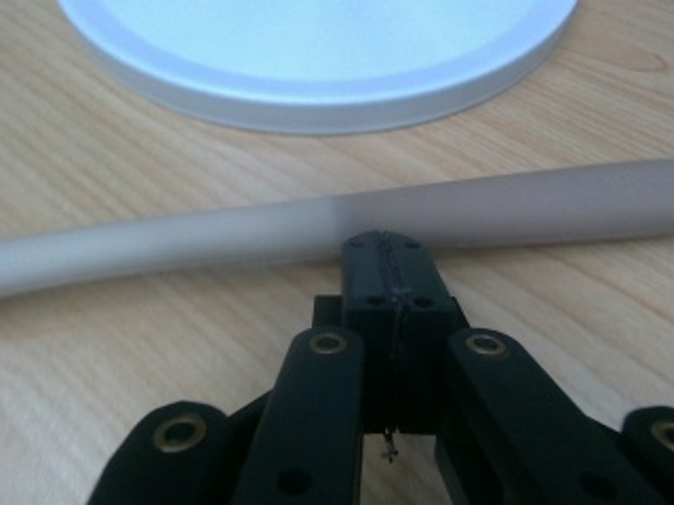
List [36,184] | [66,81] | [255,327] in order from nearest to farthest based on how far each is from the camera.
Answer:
[255,327] → [36,184] → [66,81]

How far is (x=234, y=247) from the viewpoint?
11.2 centimetres

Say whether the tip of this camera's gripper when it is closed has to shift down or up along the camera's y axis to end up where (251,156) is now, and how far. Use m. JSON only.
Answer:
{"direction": "up", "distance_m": 0.036}

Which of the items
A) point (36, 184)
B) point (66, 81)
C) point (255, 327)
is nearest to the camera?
point (255, 327)

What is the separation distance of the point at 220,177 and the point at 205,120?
0.95 inches

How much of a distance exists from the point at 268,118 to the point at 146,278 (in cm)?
5.9

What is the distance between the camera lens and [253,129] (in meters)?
0.143

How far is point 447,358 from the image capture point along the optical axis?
0.240 ft

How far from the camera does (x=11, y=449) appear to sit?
0.320ft

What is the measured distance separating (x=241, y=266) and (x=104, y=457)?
5.3 cm

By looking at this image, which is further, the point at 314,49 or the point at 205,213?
the point at 314,49

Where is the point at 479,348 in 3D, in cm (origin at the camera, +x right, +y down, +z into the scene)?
(2.2, 1.5, 7.2)

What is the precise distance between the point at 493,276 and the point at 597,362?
3.1 centimetres

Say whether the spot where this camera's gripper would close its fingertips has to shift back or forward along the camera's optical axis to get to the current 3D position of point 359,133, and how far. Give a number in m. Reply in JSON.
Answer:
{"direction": "forward", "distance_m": 0.032}

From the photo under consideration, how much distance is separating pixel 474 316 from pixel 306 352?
5.9 centimetres

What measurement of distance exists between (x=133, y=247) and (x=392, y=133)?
8.3cm

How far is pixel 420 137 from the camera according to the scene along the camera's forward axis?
144 mm

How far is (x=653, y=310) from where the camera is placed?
0.380 ft

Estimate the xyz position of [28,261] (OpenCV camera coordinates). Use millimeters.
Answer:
(-73, 2, 107)

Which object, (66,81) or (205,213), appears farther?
(66,81)

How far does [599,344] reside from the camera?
0.111 meters

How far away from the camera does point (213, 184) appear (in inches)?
5.27

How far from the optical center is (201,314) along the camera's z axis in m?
0.114

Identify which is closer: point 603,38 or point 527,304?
point 527,304

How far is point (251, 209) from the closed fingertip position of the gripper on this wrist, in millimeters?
35

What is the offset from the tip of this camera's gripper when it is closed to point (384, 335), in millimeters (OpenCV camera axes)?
(0, 7, -36)

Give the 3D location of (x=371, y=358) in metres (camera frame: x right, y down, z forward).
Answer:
(0.006, 0.018, 0.078)
